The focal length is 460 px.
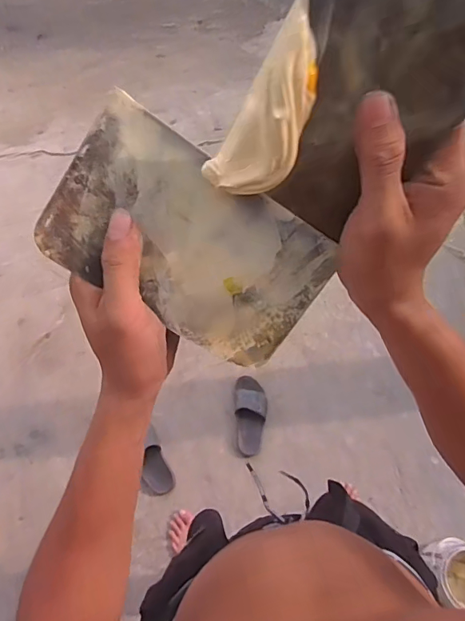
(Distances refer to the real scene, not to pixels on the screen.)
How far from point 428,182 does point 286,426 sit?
1353 mm

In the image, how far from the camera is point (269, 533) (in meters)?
0.463

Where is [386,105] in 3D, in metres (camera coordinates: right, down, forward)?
(0.074, -0.099, 0.222)

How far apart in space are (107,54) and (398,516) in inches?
100.25

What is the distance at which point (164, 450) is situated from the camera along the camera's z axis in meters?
1.449

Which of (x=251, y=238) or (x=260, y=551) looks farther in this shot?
(x=260, y=551)

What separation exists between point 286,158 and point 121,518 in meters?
0.292

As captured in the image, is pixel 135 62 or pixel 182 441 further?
pixel 135 62

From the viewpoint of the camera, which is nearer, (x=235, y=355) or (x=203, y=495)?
(x=235, y=355)

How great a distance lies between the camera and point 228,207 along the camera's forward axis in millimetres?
280

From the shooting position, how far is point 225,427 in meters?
1.475

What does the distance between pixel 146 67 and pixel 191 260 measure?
261.4 centimetres

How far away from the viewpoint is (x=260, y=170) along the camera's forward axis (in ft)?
0.794

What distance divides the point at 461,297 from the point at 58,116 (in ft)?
6.196

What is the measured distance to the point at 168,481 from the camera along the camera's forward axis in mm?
1424

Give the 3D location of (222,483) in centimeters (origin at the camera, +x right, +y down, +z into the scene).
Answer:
(-3.1, 52.9, 142.4)

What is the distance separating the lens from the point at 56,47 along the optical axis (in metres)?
2.429

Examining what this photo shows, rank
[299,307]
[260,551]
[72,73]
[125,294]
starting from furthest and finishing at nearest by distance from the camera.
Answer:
[72,73] → [260,551] → [299,307] → [125,294]

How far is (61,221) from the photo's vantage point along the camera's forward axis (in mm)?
273

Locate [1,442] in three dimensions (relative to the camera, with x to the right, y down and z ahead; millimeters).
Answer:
(-701, 400, 1393)

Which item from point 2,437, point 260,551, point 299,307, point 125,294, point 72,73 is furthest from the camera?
point 72,73

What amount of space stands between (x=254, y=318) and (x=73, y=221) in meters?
0.129

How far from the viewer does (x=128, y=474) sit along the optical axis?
1.129ft
